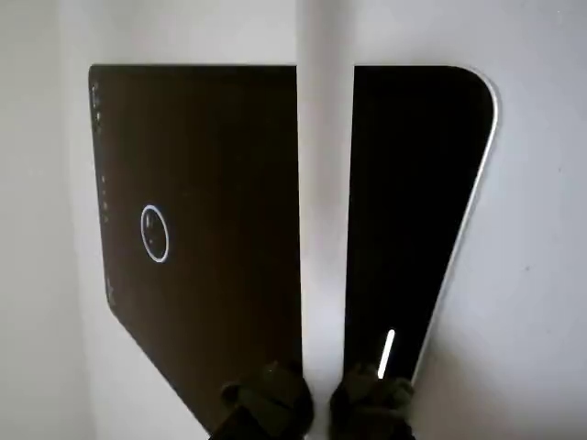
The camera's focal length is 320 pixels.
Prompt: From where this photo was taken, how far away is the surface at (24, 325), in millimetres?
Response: Its depth is about 356 mm.

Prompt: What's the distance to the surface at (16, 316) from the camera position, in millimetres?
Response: It's about 350 mm away.

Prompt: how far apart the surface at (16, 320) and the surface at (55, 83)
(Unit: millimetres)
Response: 253 mm or so.

